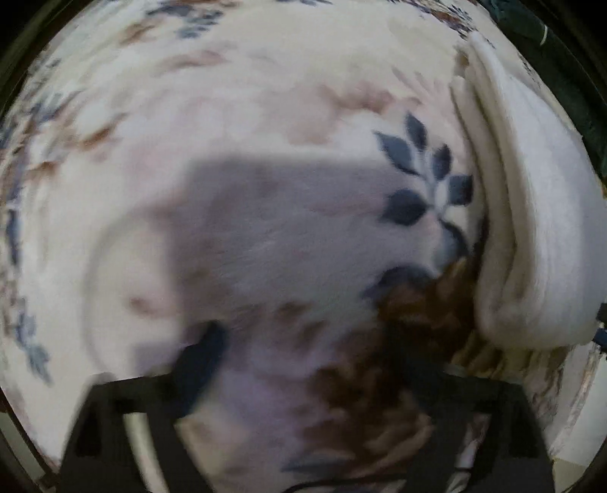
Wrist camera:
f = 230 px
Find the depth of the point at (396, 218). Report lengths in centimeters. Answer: Looks like 9.3 cm.
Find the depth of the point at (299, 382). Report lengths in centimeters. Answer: Looks like 8.3 cm.
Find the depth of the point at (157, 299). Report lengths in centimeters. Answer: Looks like 7.4 cm.
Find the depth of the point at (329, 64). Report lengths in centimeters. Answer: Looks like 9.0 cm.
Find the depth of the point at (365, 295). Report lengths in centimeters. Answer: Looks like 8.9 cm.
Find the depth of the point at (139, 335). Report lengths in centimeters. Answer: Looks like 7.2 cm.
